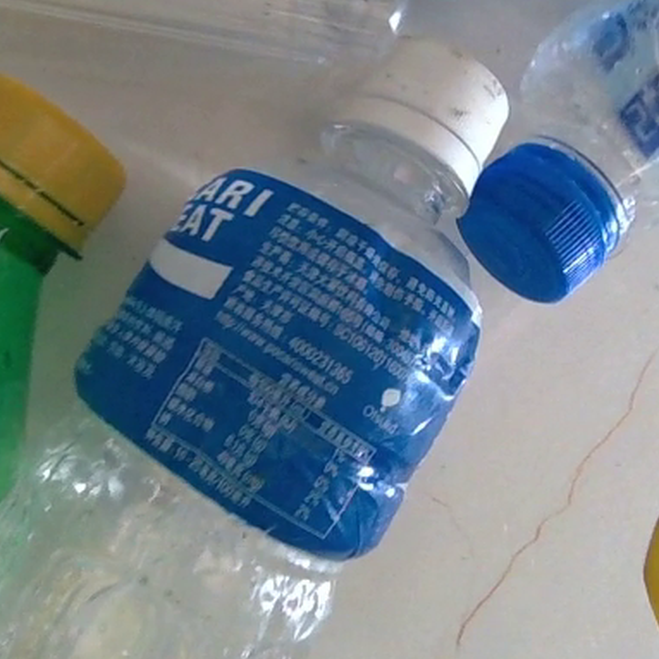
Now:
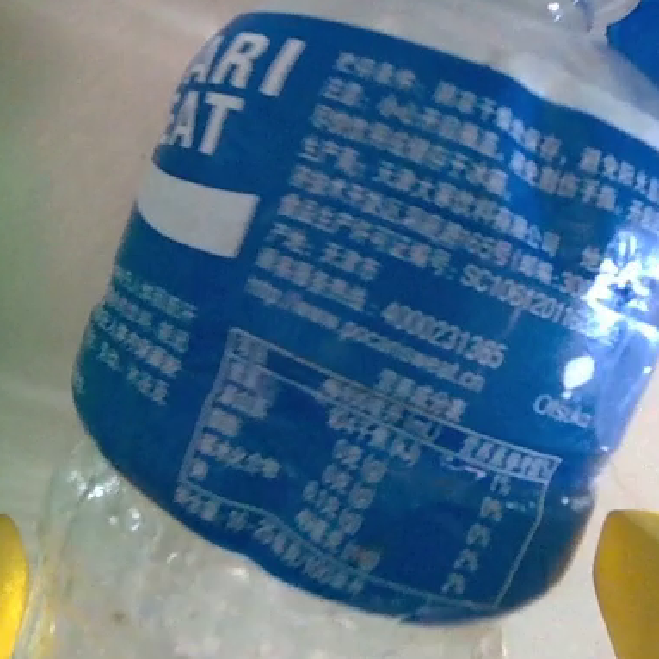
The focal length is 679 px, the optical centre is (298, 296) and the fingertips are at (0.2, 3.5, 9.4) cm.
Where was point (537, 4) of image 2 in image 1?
[405, 201]
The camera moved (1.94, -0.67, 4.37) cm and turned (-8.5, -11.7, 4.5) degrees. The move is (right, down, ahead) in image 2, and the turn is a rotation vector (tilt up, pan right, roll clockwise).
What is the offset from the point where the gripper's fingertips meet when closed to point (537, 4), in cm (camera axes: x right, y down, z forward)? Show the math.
Same point in image 1: (405, 201)
Lens distortion: small
With the camera's turn undone = (405, 201) rotated by (8.5, 11.7, -4.5) degrees = (548, 72)
Shift in y = 72 - 4 = 68 px
Pixels from centre = 72 - 296 = -224 px
Depth = (focal length * move down - pixels from centre * move ahead) / shift = (679 * (-0.67) - (-224) * 4.37) / 68 = (-454.93 - (-978.88)) / 68 = 523.95 / 68 = 7.7 cm
Right of the camera = (x - centre x) * depth / focal length = (537 - 298) * 7.7 / 679 = 2.7 cm
Down from the camera = (y - centre y) * depth / focal length = (4 - 296) * 7.7 / 679 = -3.3 cm
From the fingertips = (right, down, depth) - fingertips = (2.7, -3.3, 7.7) - (0.2, 3.5, 9.4) = (2.5, -6.8, -1.7) cm
Between the fingers? no
